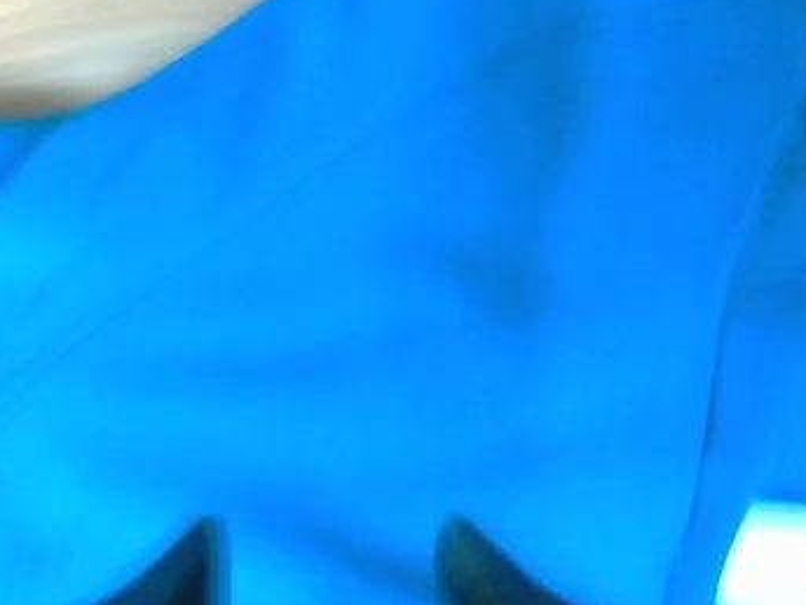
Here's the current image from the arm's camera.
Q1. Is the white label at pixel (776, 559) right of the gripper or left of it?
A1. right

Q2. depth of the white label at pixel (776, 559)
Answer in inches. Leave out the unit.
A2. 8.4

